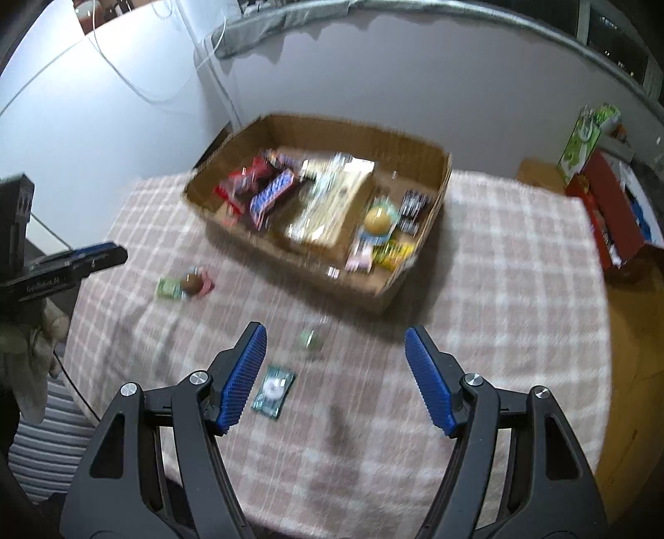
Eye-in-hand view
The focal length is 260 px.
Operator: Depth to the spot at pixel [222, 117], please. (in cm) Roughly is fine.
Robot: 69 cm.
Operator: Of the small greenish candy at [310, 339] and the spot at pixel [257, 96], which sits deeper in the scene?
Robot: The spot at pixel [257, 96].
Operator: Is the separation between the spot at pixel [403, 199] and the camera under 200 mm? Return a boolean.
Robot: False
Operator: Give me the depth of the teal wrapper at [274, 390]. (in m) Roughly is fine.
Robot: 0.19 m.
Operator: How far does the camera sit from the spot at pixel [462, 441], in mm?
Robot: 50 mm.
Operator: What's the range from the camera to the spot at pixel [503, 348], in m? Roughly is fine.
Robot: 0.18 m.
